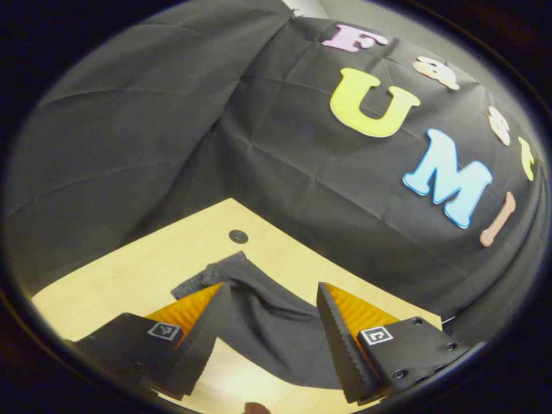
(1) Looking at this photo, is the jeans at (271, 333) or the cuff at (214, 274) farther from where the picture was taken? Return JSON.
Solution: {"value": "cuff"}
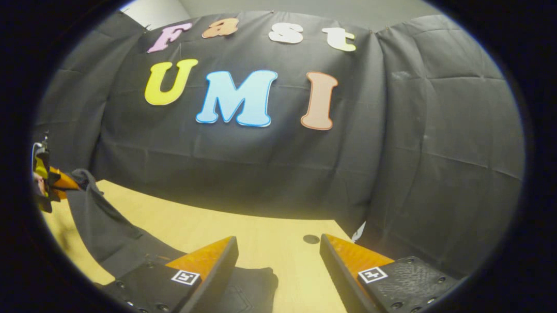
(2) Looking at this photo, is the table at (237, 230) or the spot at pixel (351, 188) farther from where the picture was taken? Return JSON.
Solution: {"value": "spot at pixel (351, 188)"}
